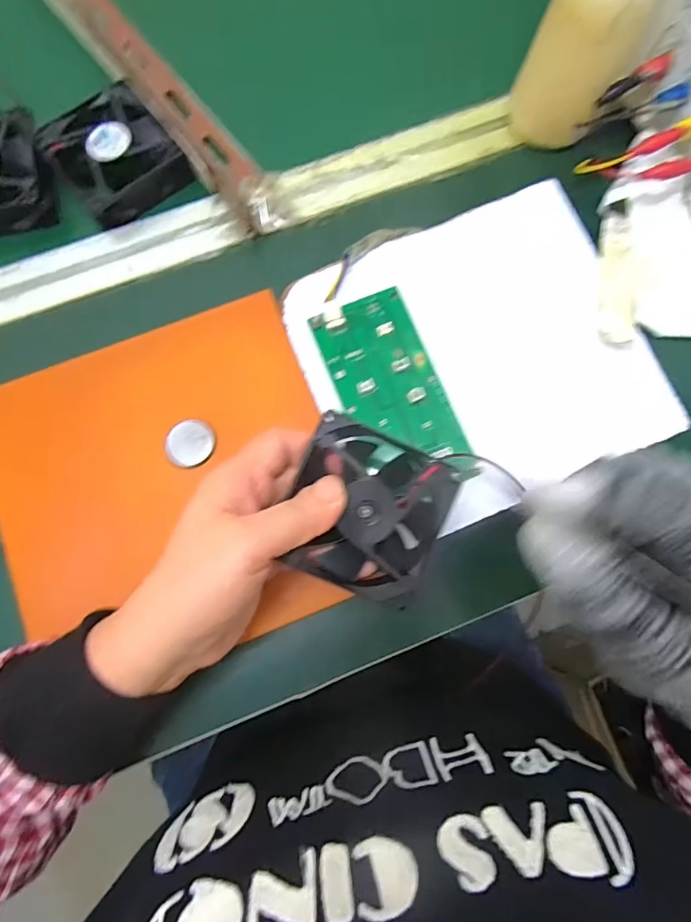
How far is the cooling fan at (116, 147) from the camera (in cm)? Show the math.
Endpoints: (78, 105), (155, 208)
True span: about 9.2 cm
Span in pixels = sqrt((155 - 78)^2 + (208 - 105)^2) = 129 px
Focal length: about 460 px
Depth = focal length * true span / span in pixels = 460 * 9.2 / 129 = 32.8 cm
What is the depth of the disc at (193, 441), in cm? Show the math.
Endpoints: (164, 443), (216, 443)
True span: about 3.2 cm
Span in pixels = 216 - 164 = 52 px
Depth = focal length * true span / span in pixels = 460 * 3.2 / 52 = 28.3 cm
